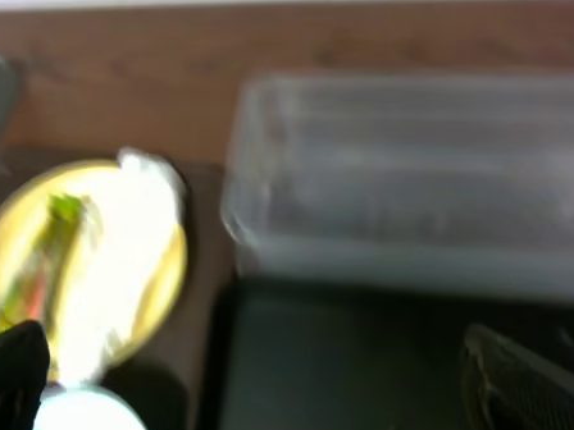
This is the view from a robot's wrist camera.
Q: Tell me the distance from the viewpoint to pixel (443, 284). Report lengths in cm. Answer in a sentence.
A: It's roughly 31.1 cm from the lens.
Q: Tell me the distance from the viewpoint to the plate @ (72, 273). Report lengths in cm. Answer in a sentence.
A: It's roughly 33.7 cm from the lens.
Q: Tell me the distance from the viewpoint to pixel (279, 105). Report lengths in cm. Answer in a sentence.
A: It's roughly 31.6 cm from the lens.
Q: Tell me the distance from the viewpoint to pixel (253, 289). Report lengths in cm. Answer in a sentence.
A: It's roughly 33.4 cm from the lens.
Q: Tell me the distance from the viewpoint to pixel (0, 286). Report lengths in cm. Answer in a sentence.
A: It's roughly 33.7 cm from the lens.
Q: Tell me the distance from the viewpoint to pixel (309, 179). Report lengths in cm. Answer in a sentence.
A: It's roughly 37.0 cm from the lens.
